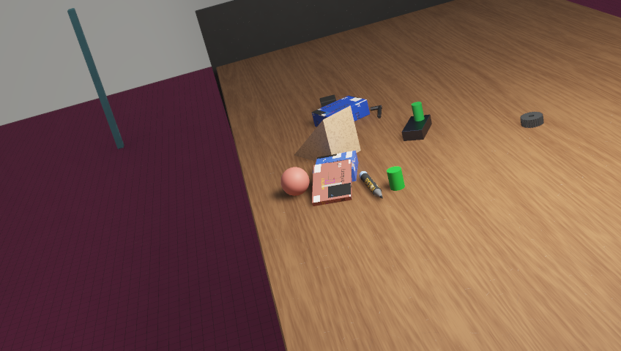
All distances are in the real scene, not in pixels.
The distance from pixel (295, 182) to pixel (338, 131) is 137 mm.
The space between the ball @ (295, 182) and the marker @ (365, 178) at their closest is 74 mm.
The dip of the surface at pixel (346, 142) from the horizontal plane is 90 deg.
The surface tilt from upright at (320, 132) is 0 deg.
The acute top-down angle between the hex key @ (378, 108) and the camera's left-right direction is 84 deg.
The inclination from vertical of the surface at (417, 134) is 0 deg.
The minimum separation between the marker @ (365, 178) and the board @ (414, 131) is 129 mm.
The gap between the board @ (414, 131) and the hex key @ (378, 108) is 85 mm.
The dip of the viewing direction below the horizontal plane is 23 deg.
